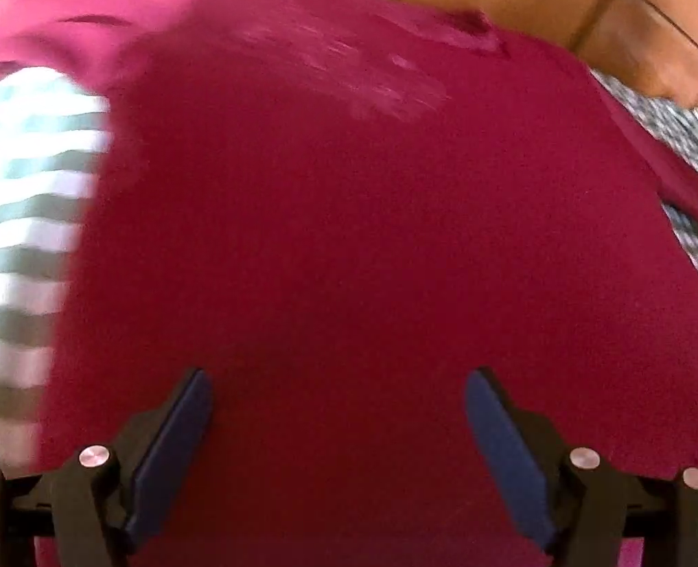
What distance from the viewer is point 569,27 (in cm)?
47.5

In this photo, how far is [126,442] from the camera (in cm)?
7.7

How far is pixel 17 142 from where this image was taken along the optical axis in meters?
0.163

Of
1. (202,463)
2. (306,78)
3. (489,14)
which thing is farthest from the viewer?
(489,14)

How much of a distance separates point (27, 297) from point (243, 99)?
14.1cm

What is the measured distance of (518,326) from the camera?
18.0cm

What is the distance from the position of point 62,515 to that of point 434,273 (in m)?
0.160

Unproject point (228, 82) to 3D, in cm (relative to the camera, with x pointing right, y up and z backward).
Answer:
(-6.4, 10.7, -20.2)

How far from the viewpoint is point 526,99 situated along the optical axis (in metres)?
0.287

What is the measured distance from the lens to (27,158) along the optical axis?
16.2 cm

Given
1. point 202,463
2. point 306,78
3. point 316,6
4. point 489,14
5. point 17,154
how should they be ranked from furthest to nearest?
point 489,14
point 316,6
point 306,78
point 17,154
point 202,463

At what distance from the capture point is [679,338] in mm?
214

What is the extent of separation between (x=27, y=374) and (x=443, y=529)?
0.156 meters

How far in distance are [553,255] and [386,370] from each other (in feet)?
0.401

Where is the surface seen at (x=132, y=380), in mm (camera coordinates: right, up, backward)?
(-71, -32, -124)

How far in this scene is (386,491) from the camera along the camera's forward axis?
0.128m

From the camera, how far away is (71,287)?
137 mm

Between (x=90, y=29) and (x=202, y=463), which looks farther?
(x=90, y=29)

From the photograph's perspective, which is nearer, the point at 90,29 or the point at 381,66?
the point at 90,29

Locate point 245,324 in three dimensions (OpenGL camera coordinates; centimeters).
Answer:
(-3.6, -1.4, -14.6)

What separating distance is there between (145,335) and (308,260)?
0.069m

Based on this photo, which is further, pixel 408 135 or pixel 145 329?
pixel 408 135

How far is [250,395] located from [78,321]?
69 mm
